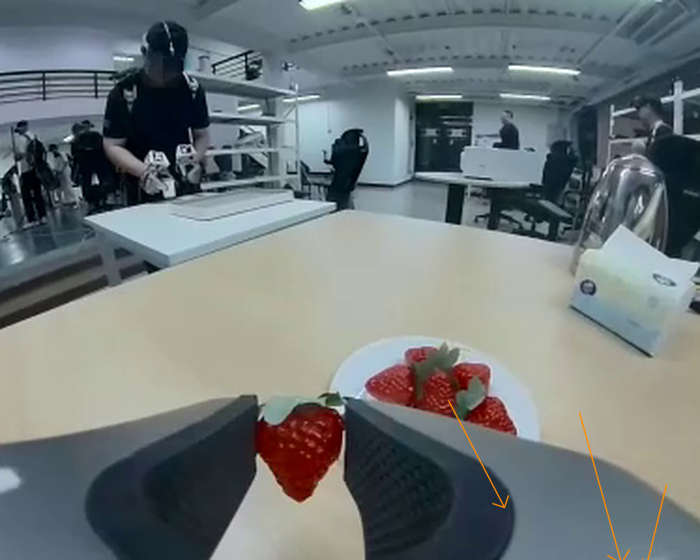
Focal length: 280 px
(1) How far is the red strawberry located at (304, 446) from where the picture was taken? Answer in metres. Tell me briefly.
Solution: 0.09 m or so.
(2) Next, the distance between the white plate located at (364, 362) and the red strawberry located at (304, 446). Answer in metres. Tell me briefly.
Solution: 0.14 m or so.
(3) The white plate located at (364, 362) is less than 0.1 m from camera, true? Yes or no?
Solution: No.
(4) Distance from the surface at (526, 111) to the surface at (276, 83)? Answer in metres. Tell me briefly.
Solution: The distance is about 4.54 m.
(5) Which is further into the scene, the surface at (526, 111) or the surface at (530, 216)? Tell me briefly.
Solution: I think the surface at (526, 111).
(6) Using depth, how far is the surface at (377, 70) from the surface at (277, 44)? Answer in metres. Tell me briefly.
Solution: ~1.96 m
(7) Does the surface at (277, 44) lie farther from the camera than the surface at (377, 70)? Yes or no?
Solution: No.
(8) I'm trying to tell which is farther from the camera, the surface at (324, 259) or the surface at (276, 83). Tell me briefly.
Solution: The surface at (276, 83) is the more distant one.
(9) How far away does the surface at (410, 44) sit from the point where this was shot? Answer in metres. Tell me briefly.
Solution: Around 3.76 m.
